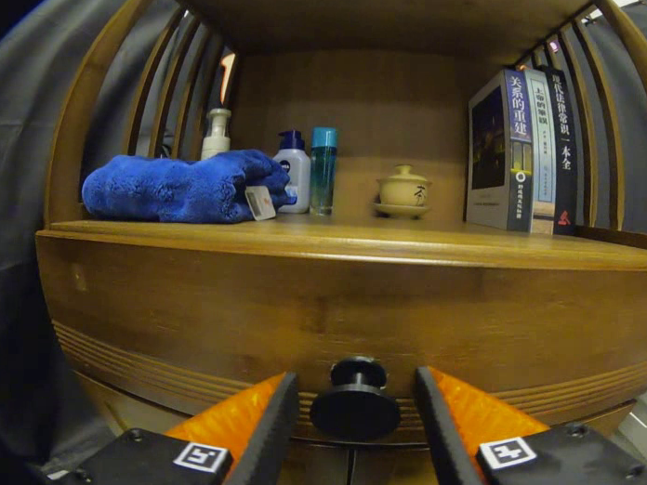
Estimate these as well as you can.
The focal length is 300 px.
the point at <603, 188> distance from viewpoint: 23.0 cm.
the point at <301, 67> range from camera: 49.9 cm.
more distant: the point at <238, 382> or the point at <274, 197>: The point at <274, 197>.
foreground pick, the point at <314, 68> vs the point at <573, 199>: The point at <573, 199>.
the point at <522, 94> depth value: 27.9 cm.
